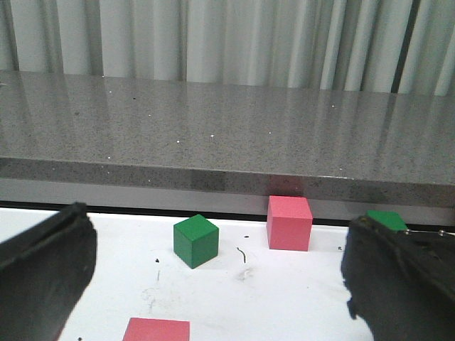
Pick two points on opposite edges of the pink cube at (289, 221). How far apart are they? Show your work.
Real size ~ 8.0 cm
Edge pixels: (287, 249), (291, 197)
Apparent size = sqrt((291 - 287)**2 + (249 - 197)**2) = 52 px
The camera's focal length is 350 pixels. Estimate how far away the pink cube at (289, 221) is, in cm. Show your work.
Distance = focal length * real size / apparent size = 350 * 8.0 / 52 = 53.8 cm
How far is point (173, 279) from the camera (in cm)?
46.9
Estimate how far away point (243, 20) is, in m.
1.089
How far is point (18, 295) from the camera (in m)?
0.067
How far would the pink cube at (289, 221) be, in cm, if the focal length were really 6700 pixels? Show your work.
Distance = focal length * real size / apparent size = 6700 * 8.0 / 52 = 1030.8 cm
